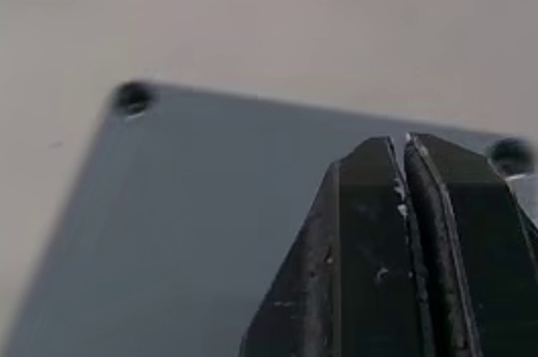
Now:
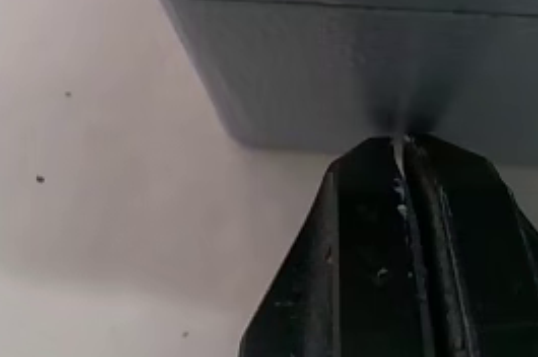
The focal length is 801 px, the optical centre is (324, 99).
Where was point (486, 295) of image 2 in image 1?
on the gripper
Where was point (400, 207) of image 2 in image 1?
on the gripper
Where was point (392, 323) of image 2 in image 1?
on the gripper
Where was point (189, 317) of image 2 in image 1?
out of view
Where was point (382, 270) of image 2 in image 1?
on the gripper
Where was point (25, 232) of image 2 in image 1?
out of view
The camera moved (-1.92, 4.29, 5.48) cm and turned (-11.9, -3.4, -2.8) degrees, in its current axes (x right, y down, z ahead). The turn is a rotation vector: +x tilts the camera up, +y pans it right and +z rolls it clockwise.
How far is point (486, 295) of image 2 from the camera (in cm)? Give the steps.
Same point in image 1: it moves with the camera, so can't triangulate
Depth ≈ 6.5 cm
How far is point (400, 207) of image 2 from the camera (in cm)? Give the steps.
Same point in image 1: it moves with the camera, so can't triangulate
Depth ≈ 7.8 cm
